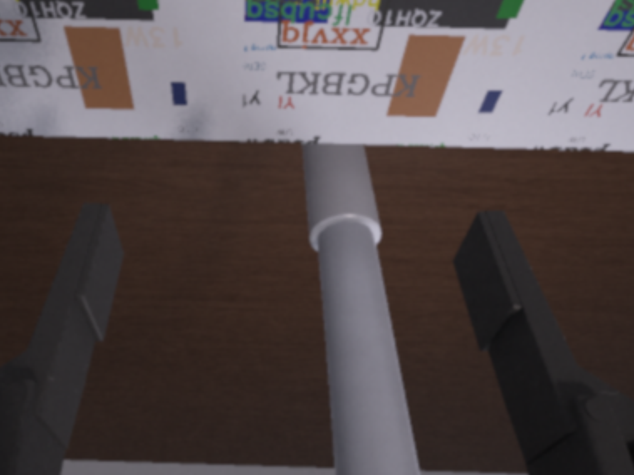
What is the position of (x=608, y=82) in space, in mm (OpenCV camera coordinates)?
(276, -151, 525)

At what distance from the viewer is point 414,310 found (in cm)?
237.0

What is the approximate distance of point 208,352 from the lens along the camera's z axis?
8.552 ft

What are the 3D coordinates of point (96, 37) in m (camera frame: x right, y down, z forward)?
(-0.202, -0.183, 0.428)

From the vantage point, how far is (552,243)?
2.030 metres

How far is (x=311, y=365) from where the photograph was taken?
2.782 meters

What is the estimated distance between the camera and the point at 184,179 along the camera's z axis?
1614 millimetres

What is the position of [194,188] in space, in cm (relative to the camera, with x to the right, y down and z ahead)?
(-41.2, -16.4, 164.9)

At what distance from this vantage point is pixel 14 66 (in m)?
0.441

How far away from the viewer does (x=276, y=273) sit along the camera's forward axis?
2078 mm

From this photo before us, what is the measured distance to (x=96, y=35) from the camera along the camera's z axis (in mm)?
427

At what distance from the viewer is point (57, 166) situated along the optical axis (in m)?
1.519
